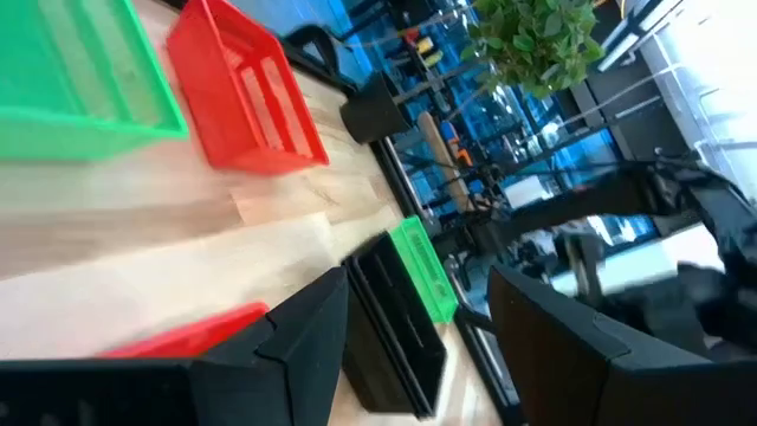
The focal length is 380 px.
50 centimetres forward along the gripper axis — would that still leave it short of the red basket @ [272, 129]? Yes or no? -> no
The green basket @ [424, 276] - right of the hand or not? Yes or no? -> yes
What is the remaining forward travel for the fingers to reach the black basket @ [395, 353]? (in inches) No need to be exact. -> about 7 inches
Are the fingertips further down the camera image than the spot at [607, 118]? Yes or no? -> yes
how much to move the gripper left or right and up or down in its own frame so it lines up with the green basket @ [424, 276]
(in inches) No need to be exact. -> 2 inches right, 8 inches down
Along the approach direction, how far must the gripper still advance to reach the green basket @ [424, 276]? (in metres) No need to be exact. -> about 0.36 metres
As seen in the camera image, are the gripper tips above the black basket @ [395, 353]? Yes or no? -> yes
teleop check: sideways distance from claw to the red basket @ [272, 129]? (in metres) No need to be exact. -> 0.13 metres left
